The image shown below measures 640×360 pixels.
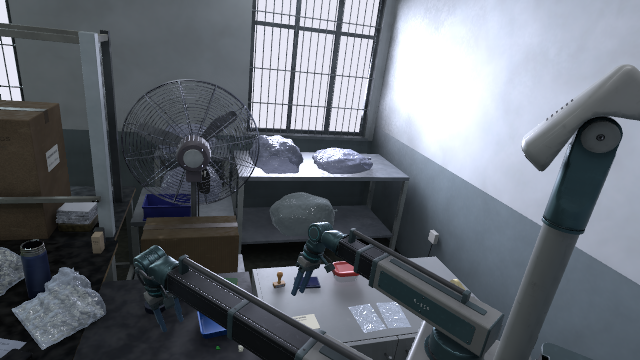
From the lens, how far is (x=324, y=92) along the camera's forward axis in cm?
394.5

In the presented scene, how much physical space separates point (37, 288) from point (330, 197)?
3132mm

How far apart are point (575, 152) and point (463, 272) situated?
2392 mm

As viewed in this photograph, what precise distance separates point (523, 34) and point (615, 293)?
4.882 ft

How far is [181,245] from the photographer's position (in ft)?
6.488

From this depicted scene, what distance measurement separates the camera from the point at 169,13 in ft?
10.503

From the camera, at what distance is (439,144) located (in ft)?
9.901

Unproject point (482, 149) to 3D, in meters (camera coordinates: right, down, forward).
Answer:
(1.110, -0.208, 2.555)

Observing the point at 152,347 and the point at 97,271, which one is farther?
the point at 97,271

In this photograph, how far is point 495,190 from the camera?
244.1 cm

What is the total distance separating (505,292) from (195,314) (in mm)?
1881

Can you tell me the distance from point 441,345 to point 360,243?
14.09 inches

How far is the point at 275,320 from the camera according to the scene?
0.782 metres

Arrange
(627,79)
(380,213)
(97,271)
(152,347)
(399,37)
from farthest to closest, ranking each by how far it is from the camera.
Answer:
1. (380,213)
2. (399,37)
3. (97,271)
4. (152,347)
5. (627,79)

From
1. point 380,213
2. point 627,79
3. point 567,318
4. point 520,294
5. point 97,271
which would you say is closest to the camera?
point 627,79

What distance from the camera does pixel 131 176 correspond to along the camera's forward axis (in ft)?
11.866

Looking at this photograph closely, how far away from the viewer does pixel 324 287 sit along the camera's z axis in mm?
1686

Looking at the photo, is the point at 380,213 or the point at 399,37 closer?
the point at 399,37

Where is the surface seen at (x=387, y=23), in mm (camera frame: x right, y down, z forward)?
(678, -1572, 3757)

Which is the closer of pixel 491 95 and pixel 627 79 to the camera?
pixel 627 79

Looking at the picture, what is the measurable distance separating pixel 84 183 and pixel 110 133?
174.5 cm

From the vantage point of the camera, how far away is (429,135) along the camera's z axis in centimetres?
315.1

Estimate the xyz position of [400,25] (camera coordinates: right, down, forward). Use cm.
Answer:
(77.9, -149.4, 361.8)
